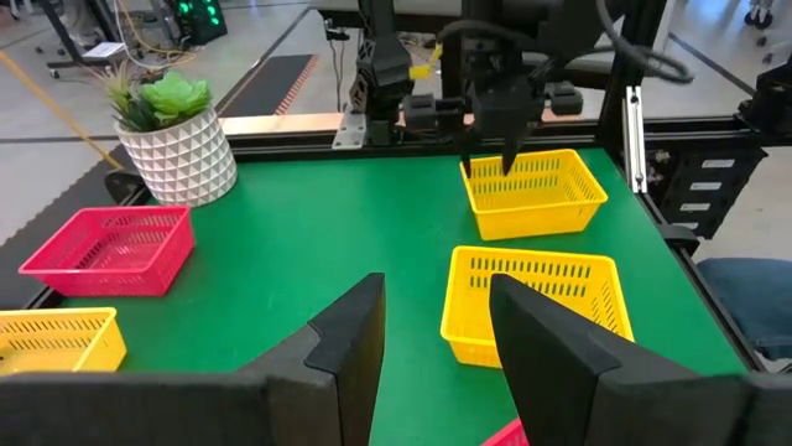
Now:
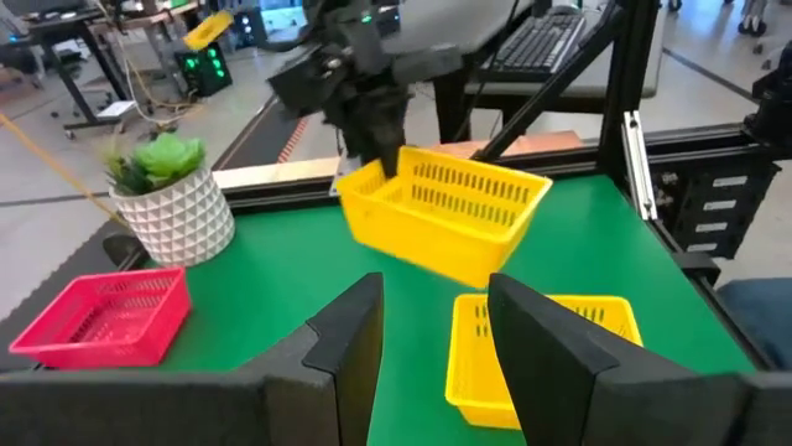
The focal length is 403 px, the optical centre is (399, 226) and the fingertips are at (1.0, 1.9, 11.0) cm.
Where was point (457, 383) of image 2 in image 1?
[451, 321]
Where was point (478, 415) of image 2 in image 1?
[467, 353]
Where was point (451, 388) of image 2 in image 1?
[445, 325]
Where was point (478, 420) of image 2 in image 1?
[467, 358]
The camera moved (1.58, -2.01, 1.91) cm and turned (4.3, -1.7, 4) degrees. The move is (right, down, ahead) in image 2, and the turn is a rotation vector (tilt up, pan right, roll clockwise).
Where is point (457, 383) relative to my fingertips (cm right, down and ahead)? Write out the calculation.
In image 1: (451, 321)
Lens distortion: small
Without the rotation = (451, 321) rotated by (-4.3, 1.7, -4) degrees = (472, 350)
Disparity in y = 350 - 383 = -33 px
Pixels from centre = 350 - 226 = 124 px
Depth = (focal length · move down - pixels from centre · move ahead) / disparity = (403 · (-2.01) - 124 · 1.91) / (-33) = (-810.03 - 236.84) / (-33) = -1046.87 / (-33) = 31.7 cm
Right of the camera = (x - centre x) · depth / focal length = (457 - 399) · 31.7 / 403 = 4.6 cm
Down from the camera = (y - centre y) · depth / focal length = (383 - 226) · 31.7 / 403 = 12.3 cm
From the fingertips = (right, down, depth) - fingertips = (4.6, 12.3, 31.7) - (1.0, 1.9, 11.0) = (3.6, 10.4, 20.7) cm
If I closed now, would that point be between the fingertips? no
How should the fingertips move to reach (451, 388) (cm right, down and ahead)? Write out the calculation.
In image 1: (445, 325)
Lens distortion: small
Without the rotation = (445, 325) rotated by (-4.3, 1.7, -4) degrees = (466, 354)
Disparity in y = 354 - 388 = -34 px
Pixels from centre = 354 - 226 = 128 px
Depth = (focal length · move down - pixels from centre · move ahead) / disparity = (403 · (-2.01) - 128 · 1.91) / (-34) = (-810.03 - 244.48) / (-34) = -1054.51 / (-34) = 31.0 cm
Right of the camera = (x - centre x) · depth / focal length = (451 - 399) · 31.0 / 403 = 4.0 cm
Down from the camera = (y - centre y) · depth / focal length = (388 - 226) · 31.0 / 403 = 12.5 cm
From the fingertips = (right, down, depth) - fingertips = (4.0, 12.5, 31.0) - (1.0, 1.9, 11.0) = (3.0, 10.6, 20.0) cm
If I closed now, would that point be between the fingertips? no
